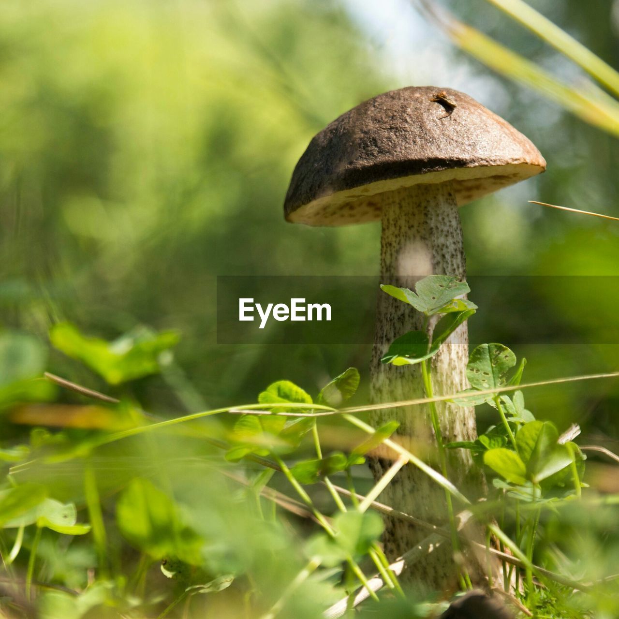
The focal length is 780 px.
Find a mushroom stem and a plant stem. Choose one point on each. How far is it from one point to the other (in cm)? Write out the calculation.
Mushroom stem: at (402, 266), depth ≈ 25.2 cm
Plant stem: at (443, 465), depth ≈ 17.9 cm
Offset in the image plane ≈ 5.0 cm
Depth offset = 25.2 - 17.9 = 7.3 cm
Distance = √(offset in the image plane² + depth offset²) = √(5.0² + 7.3²) = 8.8 cm
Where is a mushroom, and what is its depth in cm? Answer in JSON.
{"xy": [418, 242], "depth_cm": 24.8}
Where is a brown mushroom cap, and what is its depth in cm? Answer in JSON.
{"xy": [406, 154], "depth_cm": 21.4}
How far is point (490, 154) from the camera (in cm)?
21.8
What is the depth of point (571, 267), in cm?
12.8
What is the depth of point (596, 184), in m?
0.362
